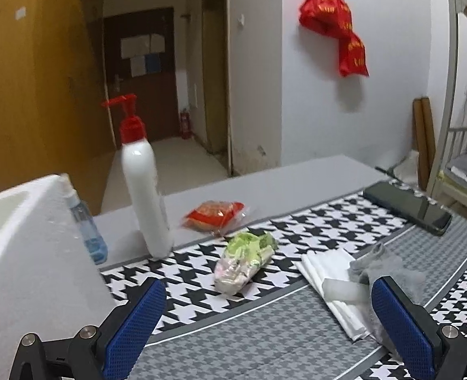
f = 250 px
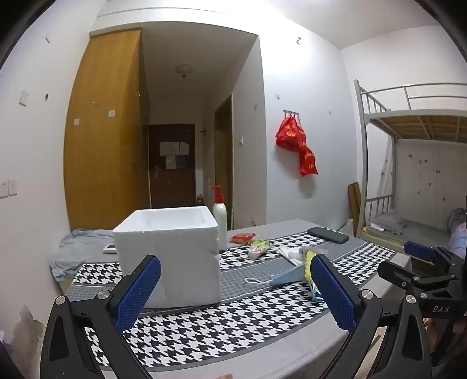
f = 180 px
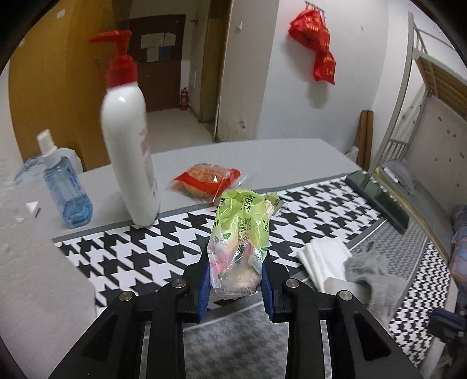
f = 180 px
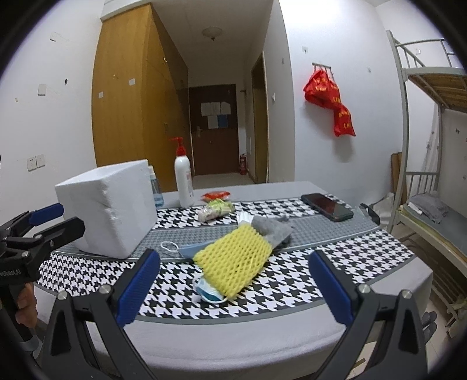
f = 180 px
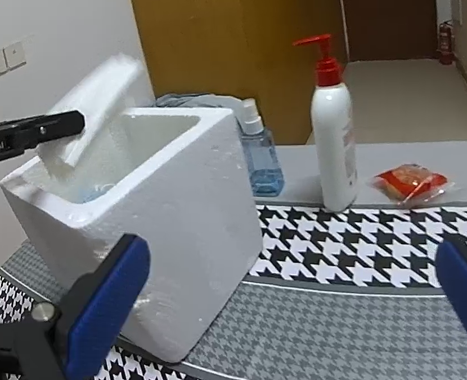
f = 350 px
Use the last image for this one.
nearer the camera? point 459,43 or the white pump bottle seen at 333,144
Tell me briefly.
The white pump bottle seen at 333,144 sits closer.
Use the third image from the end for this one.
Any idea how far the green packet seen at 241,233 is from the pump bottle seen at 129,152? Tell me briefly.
About 0.11 metres apart.
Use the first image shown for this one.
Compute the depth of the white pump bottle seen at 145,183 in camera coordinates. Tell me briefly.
It's roughly 0.26 metres from the lens.
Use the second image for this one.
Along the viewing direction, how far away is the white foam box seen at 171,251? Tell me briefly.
Looks like 0.26 metres.
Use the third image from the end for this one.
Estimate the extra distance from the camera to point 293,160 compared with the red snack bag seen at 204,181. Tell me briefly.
Close to 0.11 metres.
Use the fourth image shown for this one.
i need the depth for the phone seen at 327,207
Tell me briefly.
I'd say 0.43 metres.
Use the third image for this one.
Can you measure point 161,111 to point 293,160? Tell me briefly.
It comes to 3.47 metres.
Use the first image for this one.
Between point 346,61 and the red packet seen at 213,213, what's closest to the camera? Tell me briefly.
The red packet seen at 213,213, it seems.
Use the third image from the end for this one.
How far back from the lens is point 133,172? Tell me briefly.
That's 0.14 metres.
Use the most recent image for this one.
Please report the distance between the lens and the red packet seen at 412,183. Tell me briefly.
Close to 0.36 metres.
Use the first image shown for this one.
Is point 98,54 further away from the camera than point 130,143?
yes
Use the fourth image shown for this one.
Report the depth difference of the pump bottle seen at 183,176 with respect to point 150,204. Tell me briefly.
Around 0.07 metres deeper.
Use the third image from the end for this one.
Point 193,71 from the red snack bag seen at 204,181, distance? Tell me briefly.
Close to 3.15 metres.
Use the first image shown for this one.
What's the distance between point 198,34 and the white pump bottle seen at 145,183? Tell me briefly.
About 2.86 metres apart.
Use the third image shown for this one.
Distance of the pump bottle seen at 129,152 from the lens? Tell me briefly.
It's about 0.13 metres away.
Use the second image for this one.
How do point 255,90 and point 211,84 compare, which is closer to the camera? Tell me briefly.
The nearer one is point 255,90.
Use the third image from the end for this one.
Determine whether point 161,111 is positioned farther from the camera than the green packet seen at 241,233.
yes
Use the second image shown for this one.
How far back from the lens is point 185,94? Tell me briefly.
3.29 metres or so.
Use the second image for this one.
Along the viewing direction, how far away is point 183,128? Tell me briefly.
Looks like 3.83 metres.
